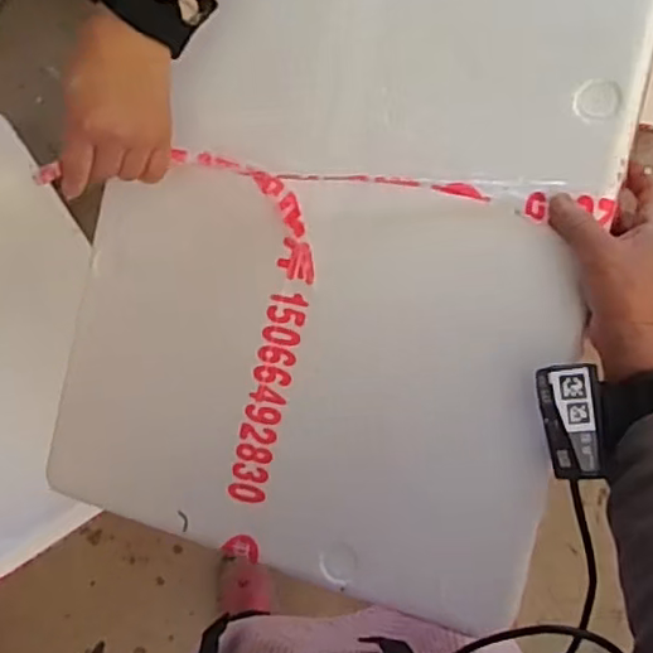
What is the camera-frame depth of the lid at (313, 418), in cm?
57.3
